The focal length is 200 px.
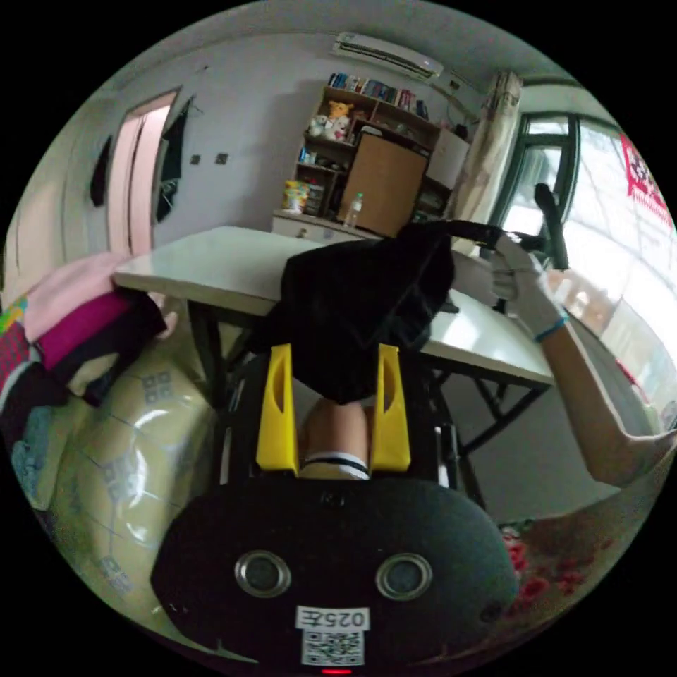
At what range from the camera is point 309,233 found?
1113 mm

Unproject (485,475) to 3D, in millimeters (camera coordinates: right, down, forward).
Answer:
(819, 750, 794)

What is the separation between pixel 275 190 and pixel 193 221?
0.87 meters

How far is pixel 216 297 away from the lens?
24.2cm

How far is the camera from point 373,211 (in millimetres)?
1218

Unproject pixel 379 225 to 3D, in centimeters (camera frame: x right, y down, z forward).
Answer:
(26.7, -86.5, 126.9)

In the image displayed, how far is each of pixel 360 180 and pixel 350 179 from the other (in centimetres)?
7.0

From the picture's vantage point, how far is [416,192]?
1153 millimetres

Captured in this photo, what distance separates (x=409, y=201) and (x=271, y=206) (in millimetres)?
1133

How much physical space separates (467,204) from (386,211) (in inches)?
22.42

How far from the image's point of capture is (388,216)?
1242 mm

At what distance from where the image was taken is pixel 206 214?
52.48 inches

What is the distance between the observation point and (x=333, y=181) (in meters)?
1.17

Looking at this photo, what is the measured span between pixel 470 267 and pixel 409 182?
2.529ft

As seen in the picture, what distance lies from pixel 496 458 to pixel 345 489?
1253 millimetres

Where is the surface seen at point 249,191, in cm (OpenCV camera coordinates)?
(-79.6, -131.5, 128.3)

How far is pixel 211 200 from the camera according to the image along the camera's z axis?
126.7cm

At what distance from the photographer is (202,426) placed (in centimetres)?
36.7
